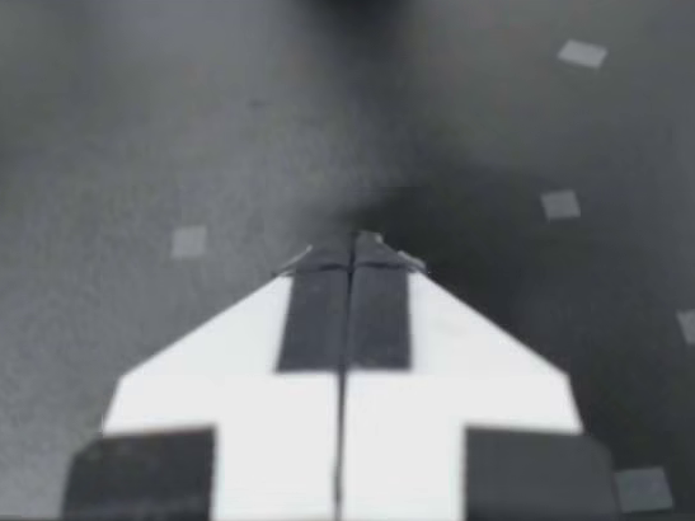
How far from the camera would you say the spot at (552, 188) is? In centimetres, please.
about 47.5cm
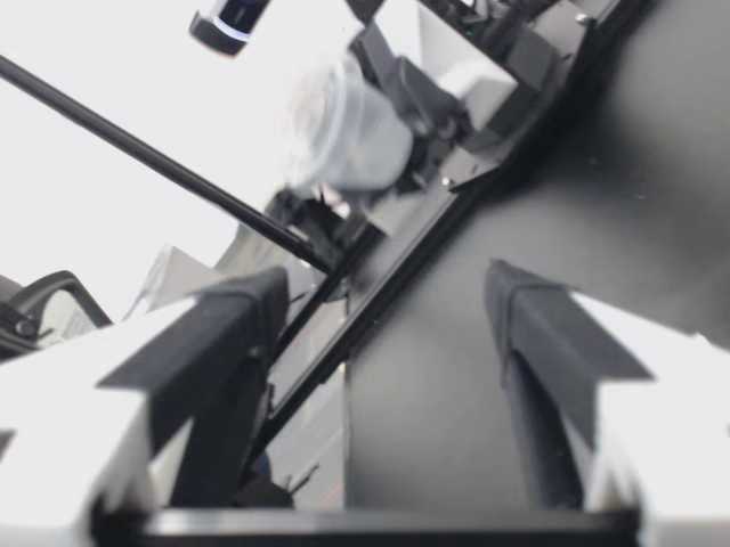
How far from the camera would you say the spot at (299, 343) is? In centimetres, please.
about 100.4cm
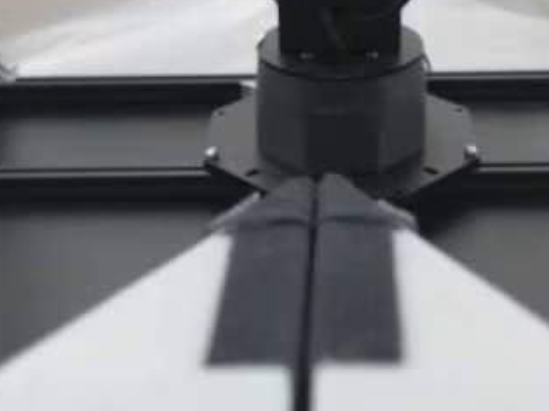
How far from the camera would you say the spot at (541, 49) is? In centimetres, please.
about 106.3cm
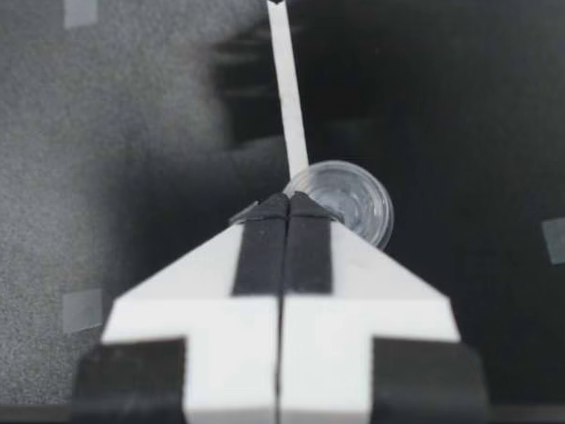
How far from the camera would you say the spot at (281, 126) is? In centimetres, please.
about 29.1cm
